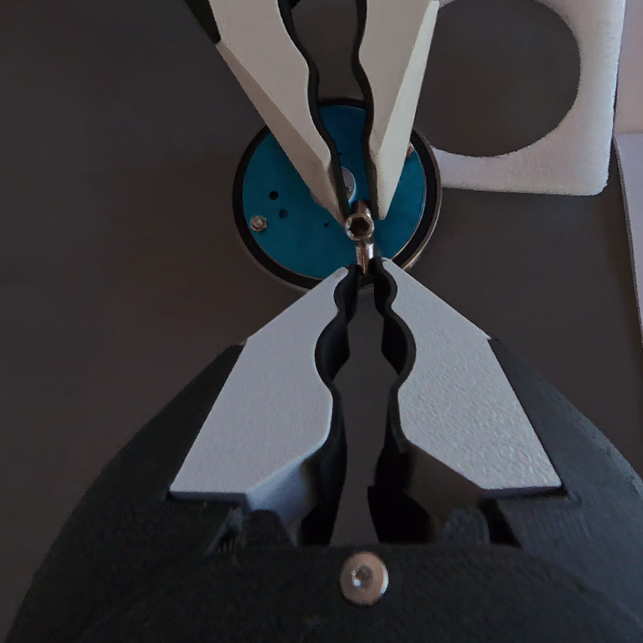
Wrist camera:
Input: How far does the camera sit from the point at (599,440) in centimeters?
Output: approximately 6.8 cm
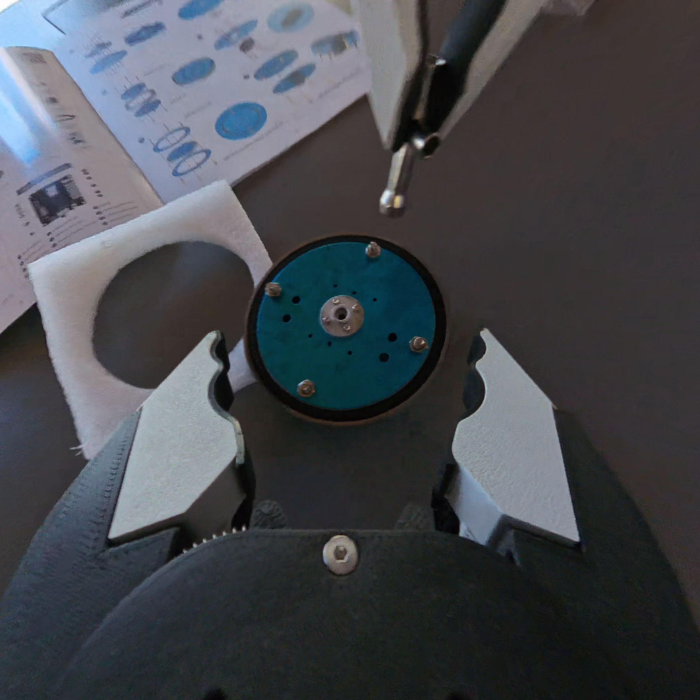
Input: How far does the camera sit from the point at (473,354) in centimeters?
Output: approximately 12.5 cm
